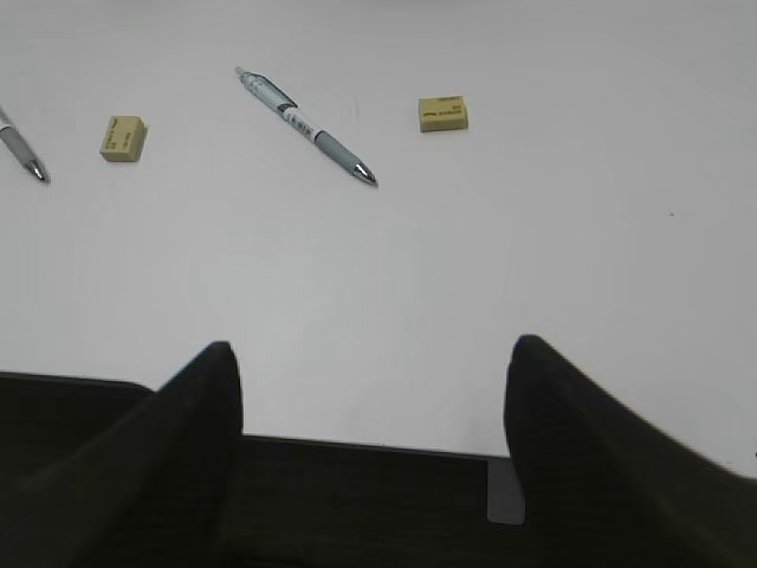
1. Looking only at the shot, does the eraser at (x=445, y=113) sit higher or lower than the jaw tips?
higher
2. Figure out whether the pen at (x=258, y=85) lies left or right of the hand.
left
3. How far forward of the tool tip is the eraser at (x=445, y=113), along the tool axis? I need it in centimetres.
31.0 centimetres
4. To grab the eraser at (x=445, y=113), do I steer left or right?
right
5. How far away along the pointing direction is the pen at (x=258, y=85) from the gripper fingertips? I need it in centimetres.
34.6 centimetres
